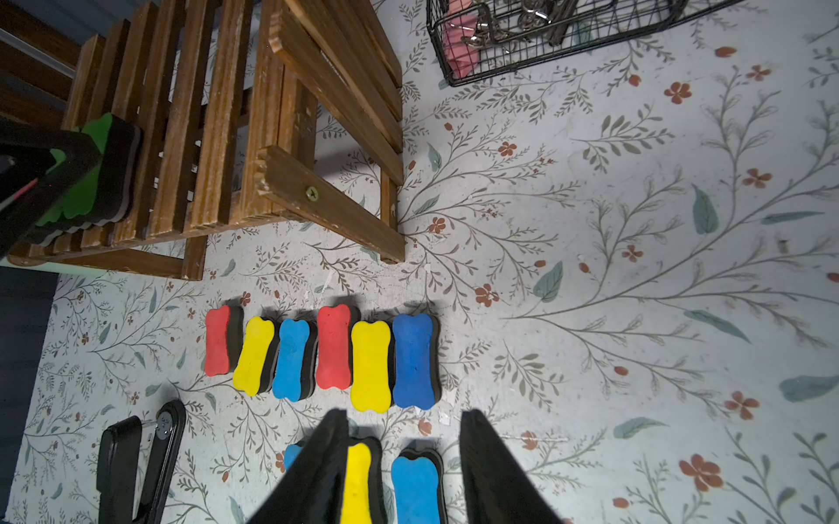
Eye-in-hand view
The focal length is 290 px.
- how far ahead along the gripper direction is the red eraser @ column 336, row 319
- 16.2 centimeters
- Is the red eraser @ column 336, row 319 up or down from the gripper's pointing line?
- Down
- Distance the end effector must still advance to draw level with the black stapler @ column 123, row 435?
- 12.9 centimeters
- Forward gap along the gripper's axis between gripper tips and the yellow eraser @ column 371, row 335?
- 14.3 centimeters
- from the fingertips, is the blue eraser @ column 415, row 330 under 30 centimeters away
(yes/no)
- Yes
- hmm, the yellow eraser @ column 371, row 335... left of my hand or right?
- Left
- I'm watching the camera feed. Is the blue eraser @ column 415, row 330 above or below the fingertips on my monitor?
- Above
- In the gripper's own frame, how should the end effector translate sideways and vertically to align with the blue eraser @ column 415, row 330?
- Right 0.6 centimeters, down 7.4 centimeters
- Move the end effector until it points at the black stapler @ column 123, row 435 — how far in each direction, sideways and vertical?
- Left 29.2 centimeters, down 20.1 centimeters
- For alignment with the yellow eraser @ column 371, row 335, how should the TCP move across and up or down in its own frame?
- Left 3.3 centimeters, down 8.8 centimeters
